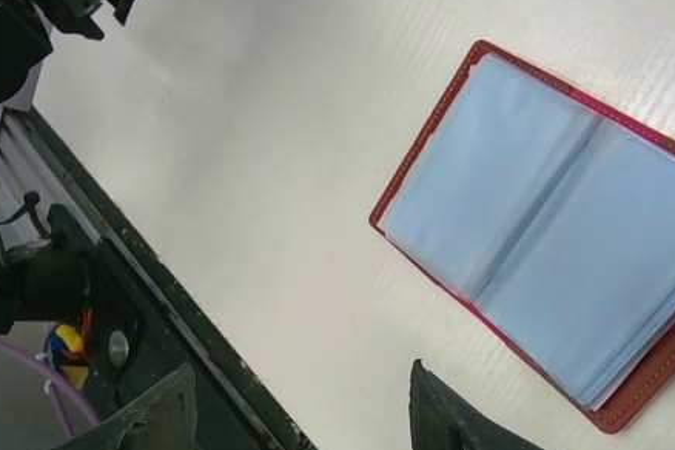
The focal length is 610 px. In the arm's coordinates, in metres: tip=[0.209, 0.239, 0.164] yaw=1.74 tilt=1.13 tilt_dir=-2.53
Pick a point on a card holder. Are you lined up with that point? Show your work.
Card holder: pixel (601, 245)
Going straight down, the gripper lands at: (537, 370)
Error right in the image ≈ 0.029 m
Error up in the image ≈ 0.048 m
Image right, in the arm's axes = (cos(yaw), sin(yaw)) = (cos(1.74), sin(1.74)) = (-0.168, 0.986)
Image up, in the arm's axes = (-sin(yaw), cos(yaw)) = (-0.986, -0.168)
Move = error right * image right + error up * image up = 0.029 * (-0.168, 0.986) + 0.048 * (-0.986, -0.168) = (-0.052, 0.021) m
New position = tip + move = (0.209, 0.239) + (-0.052, 0.021) = (0.157, 0.260) m
Length of the move = sqrt((-0.052)^2 + 0.021^2) = 0.056 m
Lined up (within 0.02 m)? 0.056 >= 0.02, so no
